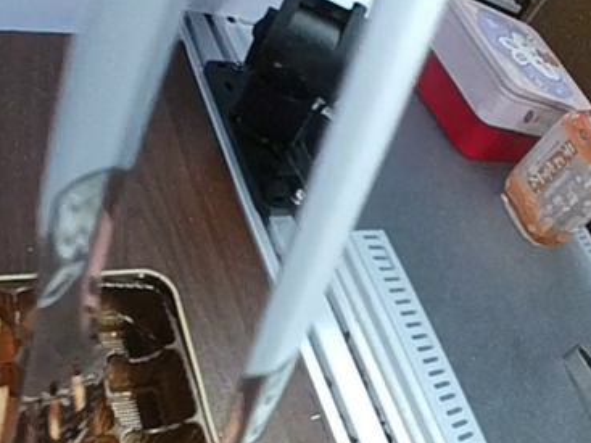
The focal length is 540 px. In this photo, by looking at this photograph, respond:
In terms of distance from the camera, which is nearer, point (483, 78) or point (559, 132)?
point (559, 132)

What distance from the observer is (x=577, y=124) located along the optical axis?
51.8cm

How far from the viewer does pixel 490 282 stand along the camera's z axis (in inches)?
19.96

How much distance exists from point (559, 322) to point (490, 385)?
0.494 feet

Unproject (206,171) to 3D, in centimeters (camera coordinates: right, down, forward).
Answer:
(-7.4, -4.2, 45.1)

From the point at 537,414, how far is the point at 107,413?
36.3 centimetres

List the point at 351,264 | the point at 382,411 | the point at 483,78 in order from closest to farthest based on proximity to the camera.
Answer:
1. the point at 382,411
2. the point at 351,264
3. the point at 483,78

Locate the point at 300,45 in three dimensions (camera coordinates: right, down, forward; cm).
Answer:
(0.4, -13.1, 39.1)

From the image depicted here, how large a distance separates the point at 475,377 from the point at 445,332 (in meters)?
0.047

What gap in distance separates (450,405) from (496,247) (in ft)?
0.707

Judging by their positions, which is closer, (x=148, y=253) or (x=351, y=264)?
(x=148, y=253)

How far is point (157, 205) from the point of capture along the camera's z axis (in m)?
0.407

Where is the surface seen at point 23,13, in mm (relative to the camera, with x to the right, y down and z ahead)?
(-276, -216, 483)

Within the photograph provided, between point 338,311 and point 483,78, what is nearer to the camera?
point 338,311

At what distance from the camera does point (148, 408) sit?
267 millimetres

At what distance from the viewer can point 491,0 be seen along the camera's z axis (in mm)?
1158

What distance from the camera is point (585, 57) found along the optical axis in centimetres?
241.6

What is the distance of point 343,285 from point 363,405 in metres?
0.101

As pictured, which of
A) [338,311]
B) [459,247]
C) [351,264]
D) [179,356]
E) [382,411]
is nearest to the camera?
[179,356]

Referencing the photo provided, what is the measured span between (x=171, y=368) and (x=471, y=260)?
34.3cm

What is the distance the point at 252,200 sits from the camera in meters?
0.451

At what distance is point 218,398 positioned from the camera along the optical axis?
32.7cm

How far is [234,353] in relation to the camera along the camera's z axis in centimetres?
35.4
